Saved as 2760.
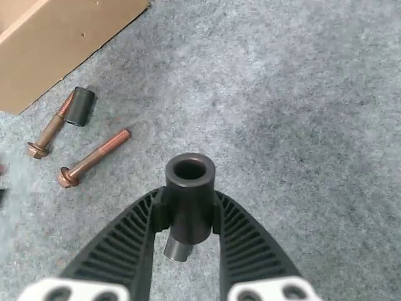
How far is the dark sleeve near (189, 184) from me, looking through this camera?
~10.6 cm.
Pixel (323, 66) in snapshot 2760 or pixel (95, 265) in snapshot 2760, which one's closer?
Pixel (95, 265) in snapshot 2760.
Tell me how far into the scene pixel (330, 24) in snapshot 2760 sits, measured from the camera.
~21.9 cm.
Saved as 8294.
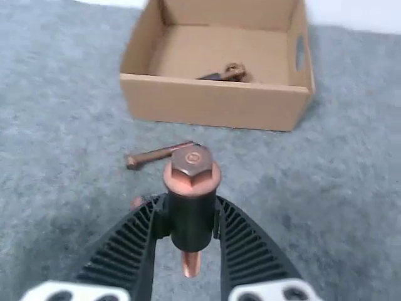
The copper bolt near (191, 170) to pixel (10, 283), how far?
~23.9 cm.
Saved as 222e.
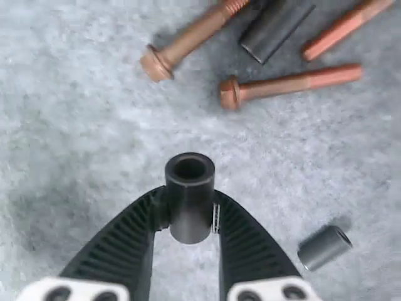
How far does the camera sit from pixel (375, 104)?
~16.2 cm.
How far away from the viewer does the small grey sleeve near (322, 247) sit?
~19.4 cm.
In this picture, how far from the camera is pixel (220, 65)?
~15.1 cm.
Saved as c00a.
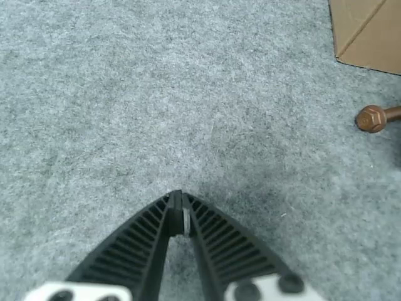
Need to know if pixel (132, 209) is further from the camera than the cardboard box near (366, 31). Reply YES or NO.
NO.
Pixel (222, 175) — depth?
~17.9 cm.
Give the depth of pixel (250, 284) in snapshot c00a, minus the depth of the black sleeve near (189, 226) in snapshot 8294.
-4.4 cm.
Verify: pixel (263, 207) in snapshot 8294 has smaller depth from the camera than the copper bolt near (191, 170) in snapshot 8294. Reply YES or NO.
NO.
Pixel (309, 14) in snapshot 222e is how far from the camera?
~14.0 cm.
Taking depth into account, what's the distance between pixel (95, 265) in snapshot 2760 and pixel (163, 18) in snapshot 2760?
~24.7 cm.
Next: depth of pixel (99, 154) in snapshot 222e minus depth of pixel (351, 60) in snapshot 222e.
~2.4 cm.
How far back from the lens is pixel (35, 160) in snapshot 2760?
~27.9 cm.
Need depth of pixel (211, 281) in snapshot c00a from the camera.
~8.2 cm.
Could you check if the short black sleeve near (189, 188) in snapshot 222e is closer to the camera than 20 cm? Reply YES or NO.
YES.
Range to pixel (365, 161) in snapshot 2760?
~19.0 cm.
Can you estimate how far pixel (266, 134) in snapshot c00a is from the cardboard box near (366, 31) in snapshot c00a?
~11.4 cm.
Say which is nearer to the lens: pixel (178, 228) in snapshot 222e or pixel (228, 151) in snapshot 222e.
Pixel (178, 228) in snapshot 222e.
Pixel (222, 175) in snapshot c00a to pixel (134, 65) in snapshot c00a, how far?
~10.2 cm.
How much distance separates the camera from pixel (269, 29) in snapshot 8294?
~42.1 cm.
